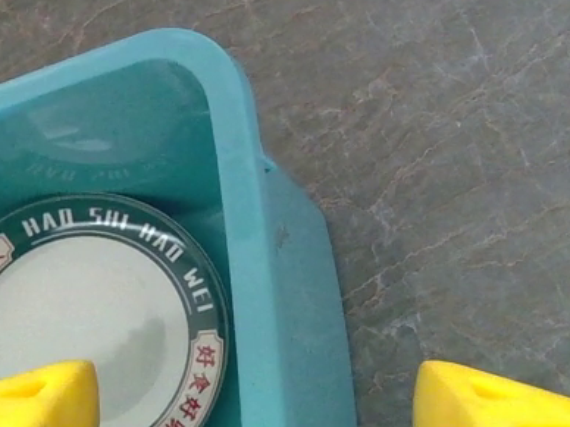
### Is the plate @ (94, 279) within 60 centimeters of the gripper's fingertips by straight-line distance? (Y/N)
Y

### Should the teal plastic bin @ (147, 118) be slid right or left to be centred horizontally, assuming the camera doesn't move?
right

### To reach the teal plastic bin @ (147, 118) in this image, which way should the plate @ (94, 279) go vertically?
up

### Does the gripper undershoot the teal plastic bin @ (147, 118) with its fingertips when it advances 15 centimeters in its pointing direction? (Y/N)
Y

